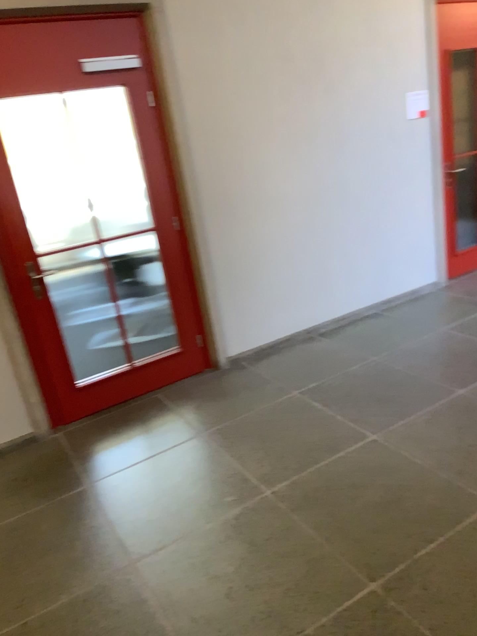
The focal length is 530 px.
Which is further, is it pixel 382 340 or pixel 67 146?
pixel 382 340

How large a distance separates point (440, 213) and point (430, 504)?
306 centimetres

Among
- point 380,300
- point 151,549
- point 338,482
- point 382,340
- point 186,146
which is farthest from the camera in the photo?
point 380,300

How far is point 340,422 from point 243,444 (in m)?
0.56

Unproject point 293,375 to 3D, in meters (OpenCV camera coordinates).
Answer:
(0.38, 0.44, 3.60)

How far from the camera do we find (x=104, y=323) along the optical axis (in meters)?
3.44

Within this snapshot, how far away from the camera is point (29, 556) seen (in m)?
2.30

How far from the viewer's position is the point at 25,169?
3.02 metres

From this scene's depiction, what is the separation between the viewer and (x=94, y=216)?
10.6ft

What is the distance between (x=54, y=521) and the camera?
2.50 metres

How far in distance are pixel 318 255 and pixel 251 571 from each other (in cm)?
264

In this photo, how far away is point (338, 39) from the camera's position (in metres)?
3.77

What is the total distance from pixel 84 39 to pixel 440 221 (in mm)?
3186

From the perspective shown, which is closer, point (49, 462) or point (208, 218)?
point (49, 462)

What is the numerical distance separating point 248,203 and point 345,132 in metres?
1.03

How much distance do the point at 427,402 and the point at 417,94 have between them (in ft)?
8.50

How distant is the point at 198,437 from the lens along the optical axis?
303cm

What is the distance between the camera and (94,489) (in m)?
2.69

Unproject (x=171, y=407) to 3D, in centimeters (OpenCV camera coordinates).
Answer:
(-43, 63, 343)

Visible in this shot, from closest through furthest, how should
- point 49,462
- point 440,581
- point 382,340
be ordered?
point 440,581 → point 49,462 → point 382,340

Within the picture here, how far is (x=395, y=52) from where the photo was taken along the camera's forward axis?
13.2 feet

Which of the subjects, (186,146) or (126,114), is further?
(186,146)

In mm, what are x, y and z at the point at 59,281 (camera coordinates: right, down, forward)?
(-1088, -186, 3221)
